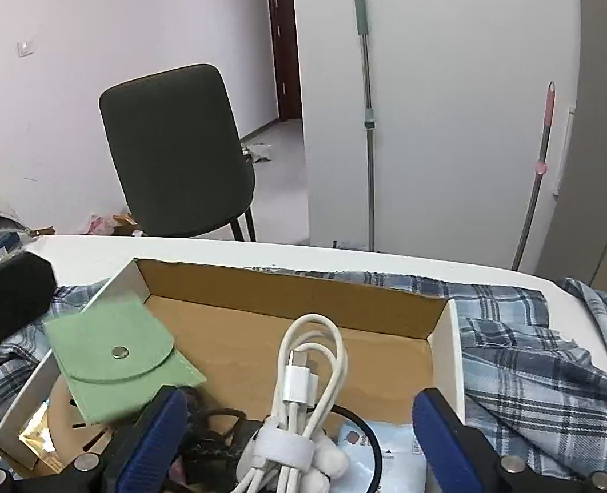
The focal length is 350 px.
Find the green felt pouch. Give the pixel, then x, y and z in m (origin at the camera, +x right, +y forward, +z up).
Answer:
[115, 368], at (-0.097, 0.154, -0.060)

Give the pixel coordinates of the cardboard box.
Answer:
(298, 311)

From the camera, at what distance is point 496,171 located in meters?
1.079

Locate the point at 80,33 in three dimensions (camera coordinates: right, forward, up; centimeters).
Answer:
(-119.7, 138.7, 124.3)

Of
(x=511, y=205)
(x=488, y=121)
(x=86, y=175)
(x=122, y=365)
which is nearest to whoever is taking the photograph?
(x=122, y=365)

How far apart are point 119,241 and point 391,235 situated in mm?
1130

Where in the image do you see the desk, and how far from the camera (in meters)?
(515,282), 0.283 meters

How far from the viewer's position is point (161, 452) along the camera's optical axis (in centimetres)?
7.8

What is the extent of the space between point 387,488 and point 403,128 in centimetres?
117.3

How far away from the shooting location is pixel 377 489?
119 mm

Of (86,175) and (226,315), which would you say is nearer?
(226,315)

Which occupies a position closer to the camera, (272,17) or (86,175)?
(86,175)

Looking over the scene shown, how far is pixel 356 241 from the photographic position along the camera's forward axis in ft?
4.749

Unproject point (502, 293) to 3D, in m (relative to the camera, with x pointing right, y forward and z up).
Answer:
(0.172, 0.266, -0.035)

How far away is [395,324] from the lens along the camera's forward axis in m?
0.222

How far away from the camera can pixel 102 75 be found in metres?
1.640

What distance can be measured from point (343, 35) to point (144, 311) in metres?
1.134

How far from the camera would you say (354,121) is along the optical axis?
1.175 metres

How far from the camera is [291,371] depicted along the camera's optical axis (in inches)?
5.21

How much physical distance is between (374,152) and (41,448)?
123.8 cm

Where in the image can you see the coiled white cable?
(292,442)
